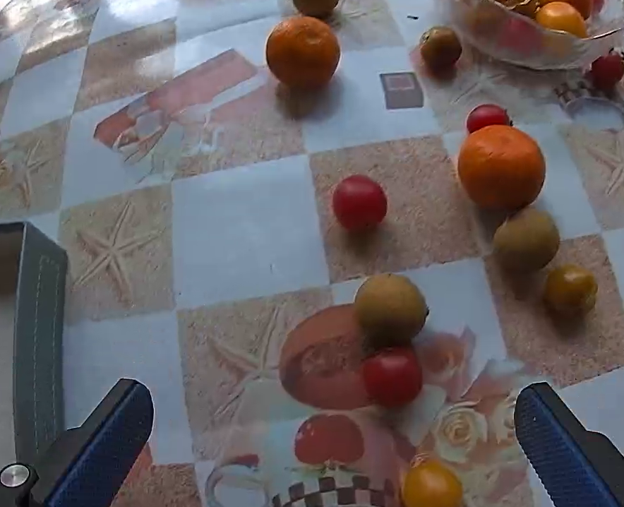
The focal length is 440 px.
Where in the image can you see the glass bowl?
[468,19]

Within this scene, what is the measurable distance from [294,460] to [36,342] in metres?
0.116

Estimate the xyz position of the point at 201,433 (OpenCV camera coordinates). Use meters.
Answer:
(-0.045, 0.071, 0.160)

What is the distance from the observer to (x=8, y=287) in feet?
0.606

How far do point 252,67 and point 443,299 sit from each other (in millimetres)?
157

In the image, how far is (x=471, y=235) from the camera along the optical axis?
0.179m

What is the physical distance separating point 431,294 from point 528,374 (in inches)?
2.10

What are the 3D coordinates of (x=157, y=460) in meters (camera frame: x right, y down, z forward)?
(-0.064, 0.085, 0.157)

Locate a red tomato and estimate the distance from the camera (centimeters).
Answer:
[392,376], 14.6 centimeters

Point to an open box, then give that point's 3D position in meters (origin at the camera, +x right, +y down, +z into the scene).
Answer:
(42,312), at (-0.117, 0.025, 0.161)

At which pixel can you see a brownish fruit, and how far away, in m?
(388,308), 0.151 m

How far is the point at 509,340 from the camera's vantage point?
16.3cm

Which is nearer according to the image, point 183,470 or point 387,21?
point 183,470

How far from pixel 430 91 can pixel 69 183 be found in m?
0.196

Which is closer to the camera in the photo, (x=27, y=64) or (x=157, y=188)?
(x=157, y=188)

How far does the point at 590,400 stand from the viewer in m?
0.150

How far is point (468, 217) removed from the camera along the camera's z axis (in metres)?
0.183

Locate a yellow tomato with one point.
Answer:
(431,488)

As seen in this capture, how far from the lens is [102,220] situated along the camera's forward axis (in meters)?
0.196

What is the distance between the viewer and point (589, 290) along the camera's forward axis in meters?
0.148

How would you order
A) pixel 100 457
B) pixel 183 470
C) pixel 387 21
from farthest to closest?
pixel 387 21 > pixel 183 470 > pixel 100 457

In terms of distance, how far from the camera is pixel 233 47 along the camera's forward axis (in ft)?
0.749
